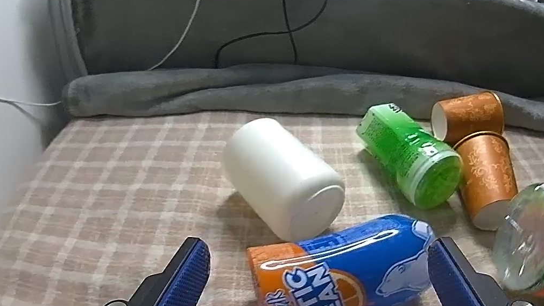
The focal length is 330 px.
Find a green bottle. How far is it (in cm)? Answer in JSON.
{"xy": [408, 161], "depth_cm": 30.4}
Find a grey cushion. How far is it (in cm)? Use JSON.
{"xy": [325, 21], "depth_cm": 42.0}
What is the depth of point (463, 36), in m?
0.441
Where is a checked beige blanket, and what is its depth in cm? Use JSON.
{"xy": [121, 203], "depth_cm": 28.7}
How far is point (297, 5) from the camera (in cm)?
40.3
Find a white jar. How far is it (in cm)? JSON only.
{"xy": [283, 180], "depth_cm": 24.8}
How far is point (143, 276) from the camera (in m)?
0.227
